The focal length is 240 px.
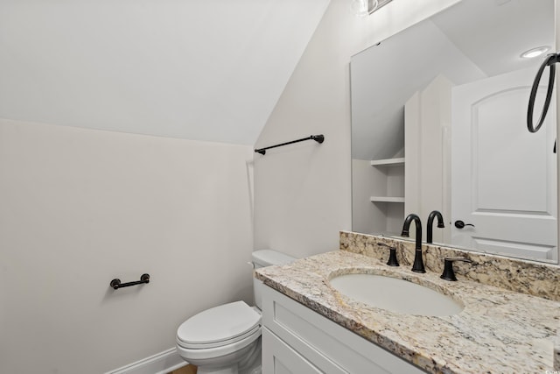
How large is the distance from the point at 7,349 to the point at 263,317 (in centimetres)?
133

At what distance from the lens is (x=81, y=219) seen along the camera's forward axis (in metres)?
1.36

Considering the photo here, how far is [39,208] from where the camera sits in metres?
1.25

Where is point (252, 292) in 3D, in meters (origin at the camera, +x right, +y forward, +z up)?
(-0.23, 1.99, -0.87)

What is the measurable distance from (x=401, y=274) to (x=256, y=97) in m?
1.40

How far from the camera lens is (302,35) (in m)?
1.49

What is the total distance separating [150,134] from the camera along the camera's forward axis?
1.57 meters

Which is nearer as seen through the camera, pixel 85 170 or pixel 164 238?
pixel 85 170

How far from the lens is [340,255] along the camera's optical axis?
47.4 inches

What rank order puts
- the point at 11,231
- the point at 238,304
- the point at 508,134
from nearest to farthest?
the point at 508,134
the point at 11,231
the point at 238,304

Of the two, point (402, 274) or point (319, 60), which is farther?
point (319, 60)

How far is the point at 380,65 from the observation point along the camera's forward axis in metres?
1.18

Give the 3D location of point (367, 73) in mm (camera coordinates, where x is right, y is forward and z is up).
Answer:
(442, 1225, 578)

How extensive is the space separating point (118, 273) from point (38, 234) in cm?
45

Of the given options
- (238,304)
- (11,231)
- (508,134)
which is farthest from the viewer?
(238,304)

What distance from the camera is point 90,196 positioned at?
138 centimetres

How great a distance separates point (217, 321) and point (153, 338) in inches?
21.3

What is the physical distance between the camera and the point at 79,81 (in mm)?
1222

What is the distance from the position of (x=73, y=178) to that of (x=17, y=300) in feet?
2.15

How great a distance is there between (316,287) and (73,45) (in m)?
1.51

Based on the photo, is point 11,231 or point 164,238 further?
point 164,238

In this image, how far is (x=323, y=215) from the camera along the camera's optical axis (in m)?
1.44

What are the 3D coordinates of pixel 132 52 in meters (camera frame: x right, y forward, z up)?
(-0.76, 1.24, 0.69)
